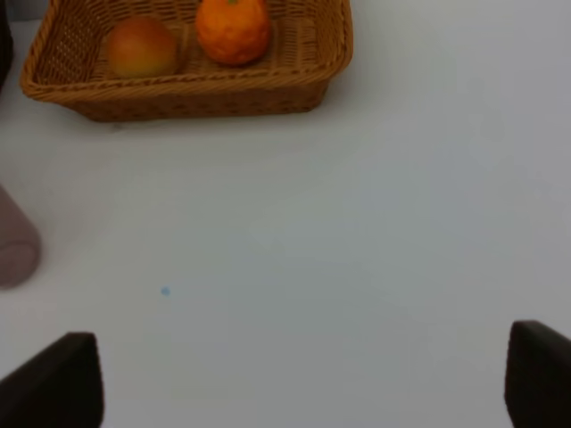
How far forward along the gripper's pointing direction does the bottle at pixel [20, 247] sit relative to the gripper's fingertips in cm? 27.7 cm
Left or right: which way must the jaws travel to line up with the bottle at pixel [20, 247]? Left
